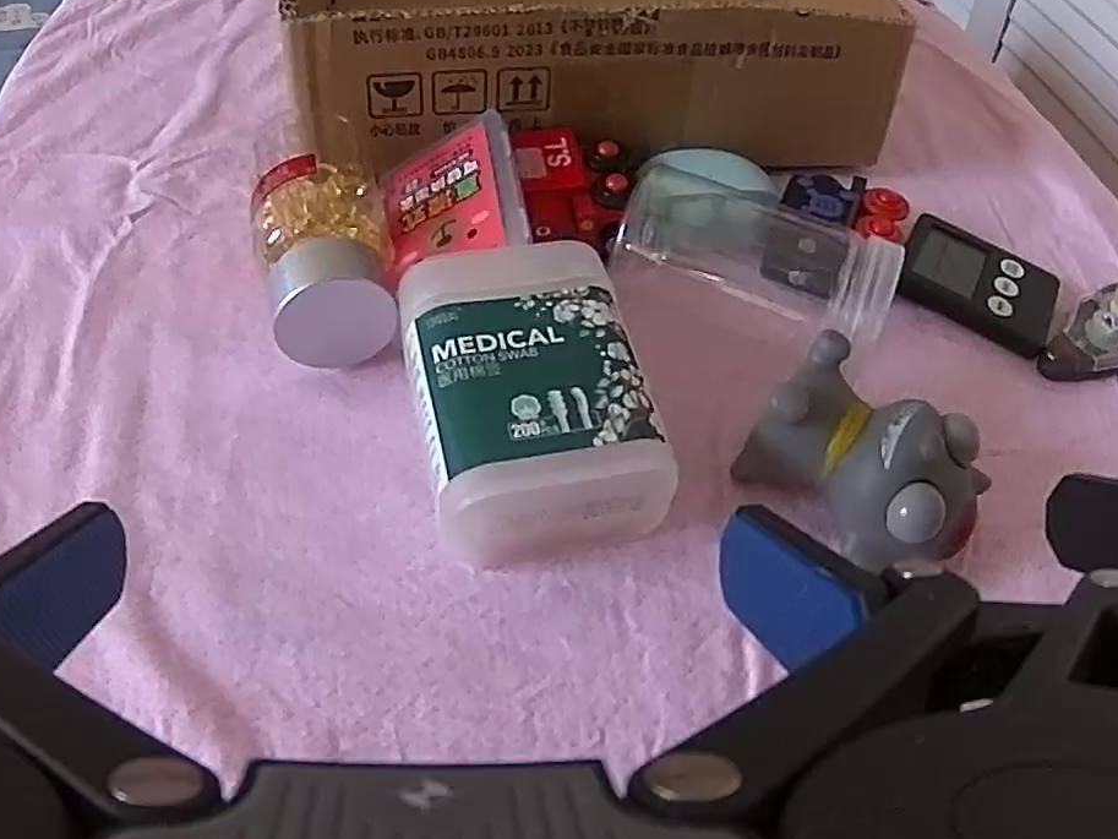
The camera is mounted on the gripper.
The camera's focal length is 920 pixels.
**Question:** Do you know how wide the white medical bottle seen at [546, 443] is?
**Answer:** Maybe 6.0 cm.

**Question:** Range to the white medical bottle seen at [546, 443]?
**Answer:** The depth is 22.5 cm.

